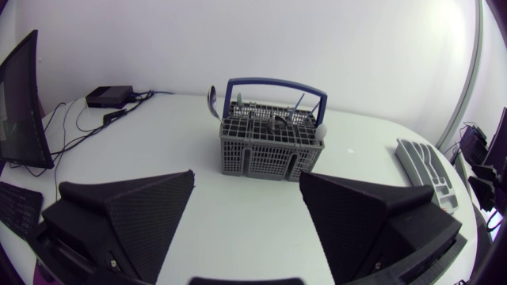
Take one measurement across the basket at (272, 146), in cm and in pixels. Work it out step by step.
True span ≈ 22.2 cm
Opposite edges: (220, 124), (324, 134)
Span in pixels = √((324 − 220)² + (134 − 124)²) = 104 px
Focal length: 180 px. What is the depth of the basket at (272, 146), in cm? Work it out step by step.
Distance = focal length × true span / span in pixels = 180 × 22.2 / 104 = 38.4 cm
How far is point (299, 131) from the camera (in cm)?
38.0
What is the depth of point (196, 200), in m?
0.353
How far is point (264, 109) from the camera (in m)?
0.431
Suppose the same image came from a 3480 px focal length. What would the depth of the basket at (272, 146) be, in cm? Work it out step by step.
Distance = focal length × true span / span in pixels = 3480 × 22.2 / 104 = 742.8 cm
